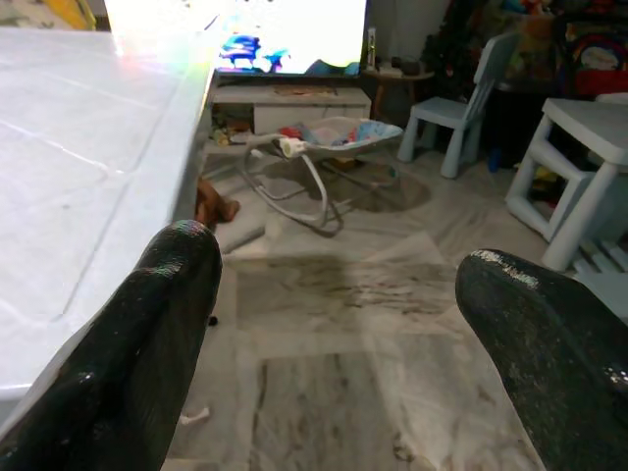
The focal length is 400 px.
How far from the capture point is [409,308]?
47.35 inches

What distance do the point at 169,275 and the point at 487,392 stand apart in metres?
1.08

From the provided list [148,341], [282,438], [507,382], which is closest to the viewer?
[148,341]

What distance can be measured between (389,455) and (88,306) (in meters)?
0.84

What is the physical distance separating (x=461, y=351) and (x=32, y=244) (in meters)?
1.06

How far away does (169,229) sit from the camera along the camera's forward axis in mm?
94

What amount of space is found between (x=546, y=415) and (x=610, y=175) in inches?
56.24

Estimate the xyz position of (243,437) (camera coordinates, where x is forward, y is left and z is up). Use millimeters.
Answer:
(867, 163, -441)

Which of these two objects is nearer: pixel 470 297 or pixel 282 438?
pixel 470 297

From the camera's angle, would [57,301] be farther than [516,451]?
No

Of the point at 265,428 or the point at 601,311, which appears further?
the point at 265,428

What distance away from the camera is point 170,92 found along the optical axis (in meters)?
0.48

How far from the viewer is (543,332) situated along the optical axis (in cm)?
7.0

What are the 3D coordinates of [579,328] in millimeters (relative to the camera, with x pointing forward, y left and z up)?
(64, -42, -15)

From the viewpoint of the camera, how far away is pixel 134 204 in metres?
0.26

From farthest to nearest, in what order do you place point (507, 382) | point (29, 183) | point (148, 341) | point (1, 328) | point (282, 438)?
point (282, 438), point (29, 183), point (1, 328), point (507, 382), point (148, 341)

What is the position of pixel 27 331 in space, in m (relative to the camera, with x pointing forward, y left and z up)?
(0.176, 0.129, -0.043)

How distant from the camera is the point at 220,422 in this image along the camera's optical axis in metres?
0.89

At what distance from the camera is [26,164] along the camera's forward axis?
0.30 meters

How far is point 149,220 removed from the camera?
0.800ft

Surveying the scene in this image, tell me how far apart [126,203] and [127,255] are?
0.192ft

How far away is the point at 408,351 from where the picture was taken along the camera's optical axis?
1.07 meters

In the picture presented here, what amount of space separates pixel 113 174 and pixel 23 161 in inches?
3.08
